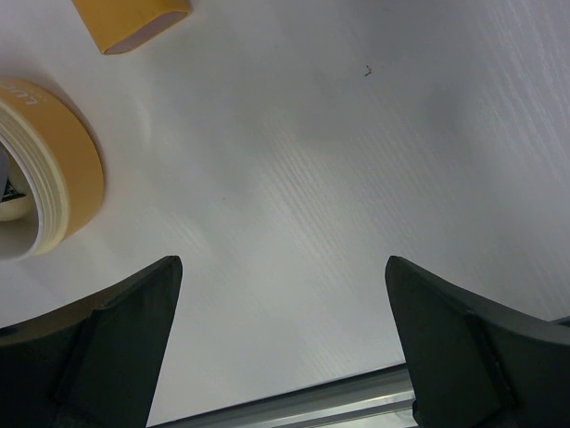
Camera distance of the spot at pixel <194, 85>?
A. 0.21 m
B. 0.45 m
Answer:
A
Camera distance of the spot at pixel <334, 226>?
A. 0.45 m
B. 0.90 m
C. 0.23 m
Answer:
C
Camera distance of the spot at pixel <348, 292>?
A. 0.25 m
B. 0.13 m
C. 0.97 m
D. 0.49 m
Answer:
A
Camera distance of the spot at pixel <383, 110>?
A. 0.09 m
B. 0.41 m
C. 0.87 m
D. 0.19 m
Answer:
D
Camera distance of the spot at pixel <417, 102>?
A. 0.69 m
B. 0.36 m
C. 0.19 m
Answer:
C
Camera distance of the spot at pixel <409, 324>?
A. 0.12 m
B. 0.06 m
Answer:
A
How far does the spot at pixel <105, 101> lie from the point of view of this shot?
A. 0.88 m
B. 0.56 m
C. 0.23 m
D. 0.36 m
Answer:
C
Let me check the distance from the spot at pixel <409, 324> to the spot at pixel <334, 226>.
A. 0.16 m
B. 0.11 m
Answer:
B
